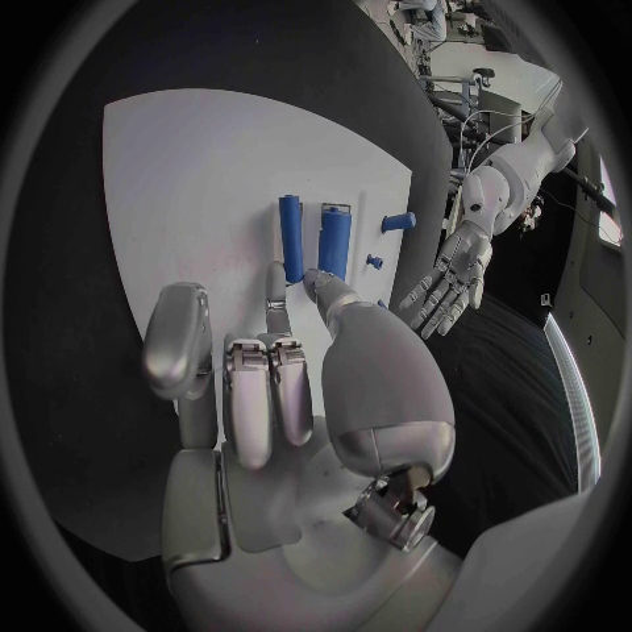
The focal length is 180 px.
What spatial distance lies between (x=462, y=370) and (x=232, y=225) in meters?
1.400

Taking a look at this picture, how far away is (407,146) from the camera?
0.742ft

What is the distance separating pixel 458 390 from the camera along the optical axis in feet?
2.717

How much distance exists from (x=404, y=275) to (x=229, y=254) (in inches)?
15.66

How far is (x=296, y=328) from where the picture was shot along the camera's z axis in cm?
19.0

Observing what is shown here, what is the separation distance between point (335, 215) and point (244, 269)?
3.16 inches

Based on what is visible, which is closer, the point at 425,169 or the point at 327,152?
the point at 327,152

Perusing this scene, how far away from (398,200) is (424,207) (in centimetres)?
19.5

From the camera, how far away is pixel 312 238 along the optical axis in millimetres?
146

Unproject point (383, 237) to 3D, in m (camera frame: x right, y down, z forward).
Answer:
(0.107, -0.094, 0.244)

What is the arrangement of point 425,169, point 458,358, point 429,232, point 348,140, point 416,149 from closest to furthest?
point 348,140 → point 416,149 → point 425,169 → point 429,232 → point 458,358

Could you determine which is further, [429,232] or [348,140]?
[429,232]

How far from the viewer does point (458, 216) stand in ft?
3.759

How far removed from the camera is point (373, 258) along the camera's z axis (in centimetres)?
22.1

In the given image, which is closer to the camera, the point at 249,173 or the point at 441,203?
the point at 249,173

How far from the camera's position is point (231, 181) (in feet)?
0.321

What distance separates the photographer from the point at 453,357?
101.8 centimetres

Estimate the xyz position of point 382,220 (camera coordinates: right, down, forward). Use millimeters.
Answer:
(99, -108, 225)

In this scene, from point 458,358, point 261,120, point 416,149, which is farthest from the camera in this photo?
point 458,358

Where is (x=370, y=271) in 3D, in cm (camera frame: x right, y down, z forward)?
(8.5, -5.1, 24.9)

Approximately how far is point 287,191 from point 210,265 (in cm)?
7.6

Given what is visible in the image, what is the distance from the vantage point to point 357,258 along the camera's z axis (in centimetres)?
21.5

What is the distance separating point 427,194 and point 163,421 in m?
0.581
